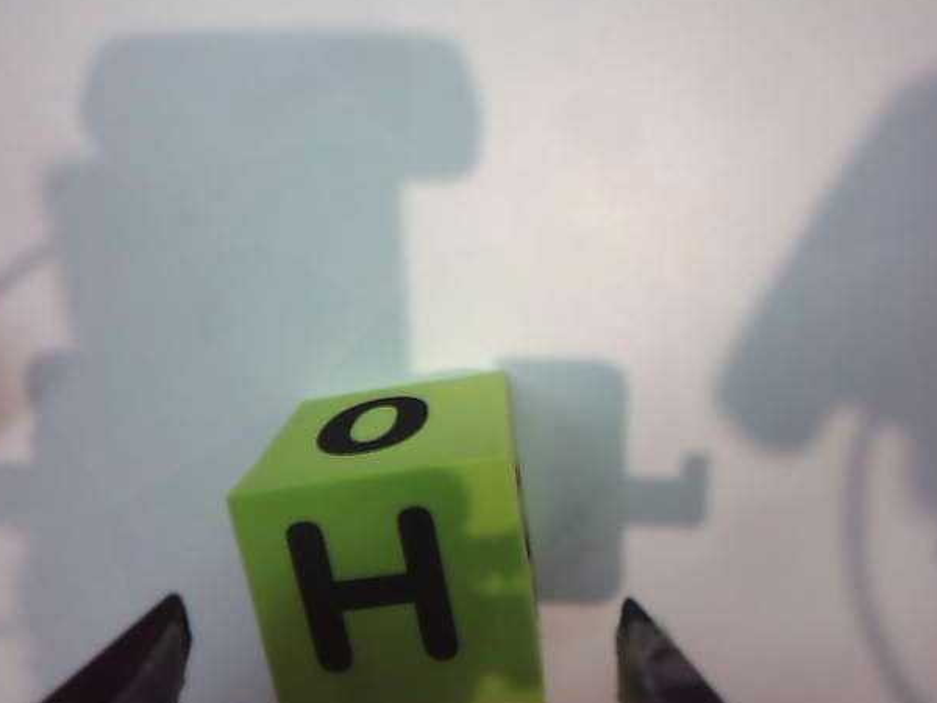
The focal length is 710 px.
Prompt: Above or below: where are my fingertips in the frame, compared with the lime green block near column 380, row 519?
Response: Below.

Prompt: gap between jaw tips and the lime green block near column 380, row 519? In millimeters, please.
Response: 27 mm.

